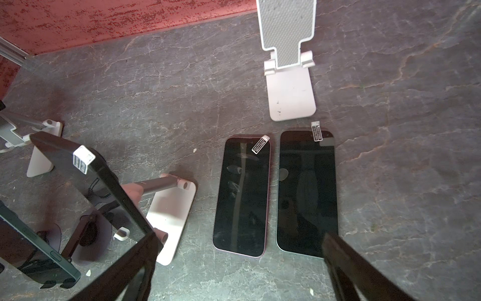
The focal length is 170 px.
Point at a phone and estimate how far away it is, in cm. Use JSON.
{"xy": [241, 211], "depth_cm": 23.0}
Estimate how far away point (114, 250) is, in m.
0.27
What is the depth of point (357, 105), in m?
0.24
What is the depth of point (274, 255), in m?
0.21
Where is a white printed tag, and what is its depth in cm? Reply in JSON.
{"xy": [264, 139], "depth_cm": 24.9}
